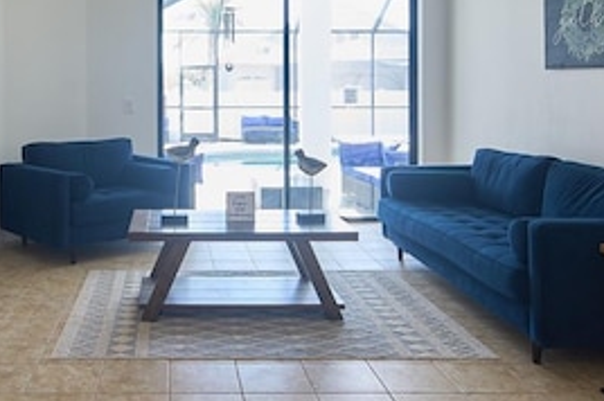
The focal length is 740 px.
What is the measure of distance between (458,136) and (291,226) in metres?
2.90

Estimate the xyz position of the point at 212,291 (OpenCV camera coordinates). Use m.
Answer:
(-0.53, 0.53, 4.37)

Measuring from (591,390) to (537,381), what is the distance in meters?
0.20

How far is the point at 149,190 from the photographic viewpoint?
5785 millimetres

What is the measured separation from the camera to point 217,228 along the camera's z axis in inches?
158

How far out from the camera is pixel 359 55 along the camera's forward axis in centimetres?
682

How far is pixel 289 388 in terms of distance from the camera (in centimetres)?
310

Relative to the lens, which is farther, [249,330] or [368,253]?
[368,253]

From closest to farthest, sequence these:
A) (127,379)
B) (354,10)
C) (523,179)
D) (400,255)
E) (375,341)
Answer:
(127,379), (375,341), (523,179), (400,255), (354,10)

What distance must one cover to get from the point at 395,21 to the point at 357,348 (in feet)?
13.2

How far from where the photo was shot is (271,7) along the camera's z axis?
260 inches

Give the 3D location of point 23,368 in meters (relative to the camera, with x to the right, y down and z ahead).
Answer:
(-1.21, 0.72, 3.17)

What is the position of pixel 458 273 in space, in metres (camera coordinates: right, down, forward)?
(0.83, 0.38, 4.16)

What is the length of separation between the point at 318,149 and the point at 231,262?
1890 millimetres

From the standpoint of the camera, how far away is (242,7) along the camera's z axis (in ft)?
21.6

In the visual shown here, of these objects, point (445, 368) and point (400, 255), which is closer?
point (445, 368)

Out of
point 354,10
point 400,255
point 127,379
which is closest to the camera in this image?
point 127,379

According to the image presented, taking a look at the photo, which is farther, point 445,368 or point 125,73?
point 125,73

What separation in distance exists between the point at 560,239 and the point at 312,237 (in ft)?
4.10

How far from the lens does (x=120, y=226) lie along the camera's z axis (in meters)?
5.37

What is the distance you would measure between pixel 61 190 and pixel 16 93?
1.33 metres

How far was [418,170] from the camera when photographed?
5461 millimetres

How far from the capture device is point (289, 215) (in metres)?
4.43
